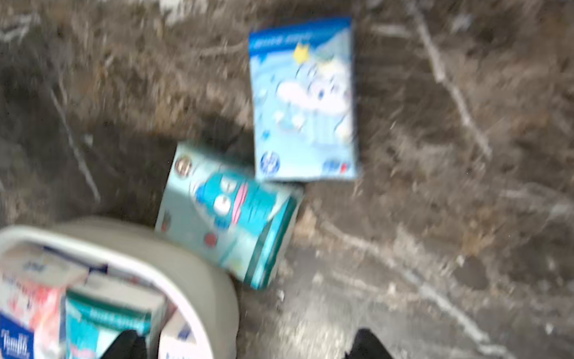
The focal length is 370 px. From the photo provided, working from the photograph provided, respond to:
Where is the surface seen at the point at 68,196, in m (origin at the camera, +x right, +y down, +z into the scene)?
(-0.162, 0.012, 0.263)

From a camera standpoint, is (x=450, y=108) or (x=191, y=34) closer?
(x=450, y=108)

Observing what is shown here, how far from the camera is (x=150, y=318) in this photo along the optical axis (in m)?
0.19

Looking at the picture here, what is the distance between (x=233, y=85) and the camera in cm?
21.8

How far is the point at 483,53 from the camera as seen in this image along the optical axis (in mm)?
187

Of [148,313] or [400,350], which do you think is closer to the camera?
[148,313]

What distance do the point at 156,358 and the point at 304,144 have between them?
12.9cm

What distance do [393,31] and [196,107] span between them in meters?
0.12

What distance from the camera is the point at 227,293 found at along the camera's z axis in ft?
0.71

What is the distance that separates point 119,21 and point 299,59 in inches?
5.27

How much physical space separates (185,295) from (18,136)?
0.20 m

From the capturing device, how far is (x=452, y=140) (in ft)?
0.65

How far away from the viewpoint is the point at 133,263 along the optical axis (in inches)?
7.05

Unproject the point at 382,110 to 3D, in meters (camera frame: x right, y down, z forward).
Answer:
(0.049, -0.035, 0.202)

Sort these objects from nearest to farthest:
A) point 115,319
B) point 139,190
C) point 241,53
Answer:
point 115,319 → point 241,53 → point 139,190

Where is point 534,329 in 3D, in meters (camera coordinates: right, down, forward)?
(0.117, 0.065, 0.207)

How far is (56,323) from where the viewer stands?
20.1 cm

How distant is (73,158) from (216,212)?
0.13m

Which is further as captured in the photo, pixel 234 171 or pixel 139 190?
pixel 139 190

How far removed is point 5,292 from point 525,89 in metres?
0.29

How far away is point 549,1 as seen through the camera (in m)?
0.18

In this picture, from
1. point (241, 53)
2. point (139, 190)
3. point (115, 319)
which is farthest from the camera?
point (139, 190)

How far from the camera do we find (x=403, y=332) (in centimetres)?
22.2
